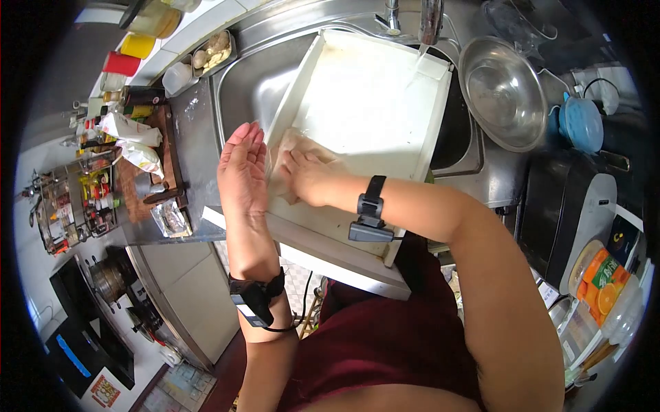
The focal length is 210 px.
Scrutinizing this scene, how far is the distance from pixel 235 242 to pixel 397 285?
0.733ft

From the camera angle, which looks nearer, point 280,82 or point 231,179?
point 231,179

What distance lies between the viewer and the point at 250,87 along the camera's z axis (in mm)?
558

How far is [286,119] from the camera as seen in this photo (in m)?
0.413

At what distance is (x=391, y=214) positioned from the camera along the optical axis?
281 mm

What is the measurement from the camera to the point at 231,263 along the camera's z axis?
25.1 centimetres

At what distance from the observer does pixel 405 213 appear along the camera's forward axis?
271 millimetres

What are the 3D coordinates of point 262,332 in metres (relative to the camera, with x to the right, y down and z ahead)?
(-0.113, 0.183, 0.267)

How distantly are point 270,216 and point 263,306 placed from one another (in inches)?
9.47

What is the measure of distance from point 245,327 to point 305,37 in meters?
0.631

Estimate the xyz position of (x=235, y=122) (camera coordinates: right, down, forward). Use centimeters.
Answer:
(-34.3, -29.8, 60.7)

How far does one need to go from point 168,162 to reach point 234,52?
36.7 centimetres

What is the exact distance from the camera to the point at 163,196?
0.518 meters

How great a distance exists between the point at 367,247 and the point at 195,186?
0.518 m

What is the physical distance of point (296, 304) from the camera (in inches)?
61.19

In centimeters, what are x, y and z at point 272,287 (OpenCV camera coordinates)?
(-8.8, 10.3, 26.5)

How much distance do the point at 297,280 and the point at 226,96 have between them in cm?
131.6

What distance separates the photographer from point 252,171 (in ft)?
0.945

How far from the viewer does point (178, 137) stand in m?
0.484
